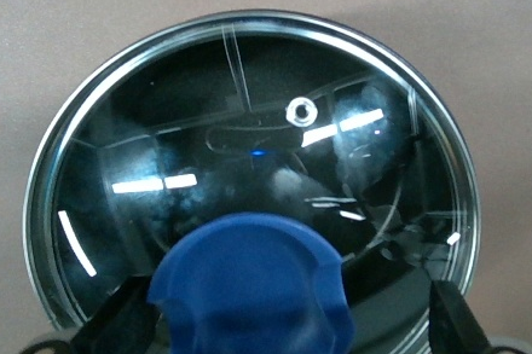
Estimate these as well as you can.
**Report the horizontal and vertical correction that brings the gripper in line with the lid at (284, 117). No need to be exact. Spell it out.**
zero centimetres to the left and seven centimetres up

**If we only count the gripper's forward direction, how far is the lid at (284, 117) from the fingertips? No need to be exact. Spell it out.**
two centimetres

